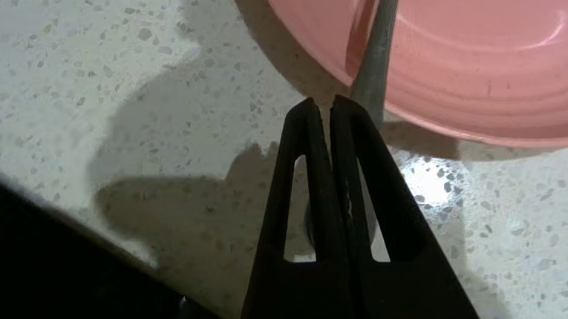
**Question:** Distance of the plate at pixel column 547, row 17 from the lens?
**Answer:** Along the camera's viewing axis, the plate at pixel column 547, row 17 is 179 mm out.

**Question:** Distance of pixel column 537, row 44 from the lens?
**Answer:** Along the camera's viewing axis, pixel column 537, row 44 is 178 mm out.

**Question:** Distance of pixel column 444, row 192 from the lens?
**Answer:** Along the camera's viewing axis, pixel column 444, row 192 is 180 mm out.

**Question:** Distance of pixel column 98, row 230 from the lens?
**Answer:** Along the camera's viewing axis, pixel column 98, row 230 is 184 mm out.

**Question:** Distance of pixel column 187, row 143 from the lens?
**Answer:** Along the camera's viewing axis, pixel column 187, row 143 is 186 mm out.

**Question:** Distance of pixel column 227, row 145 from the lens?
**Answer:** Along the camera's viewing axis, pixel column 227, row 145 is 185 mm out.

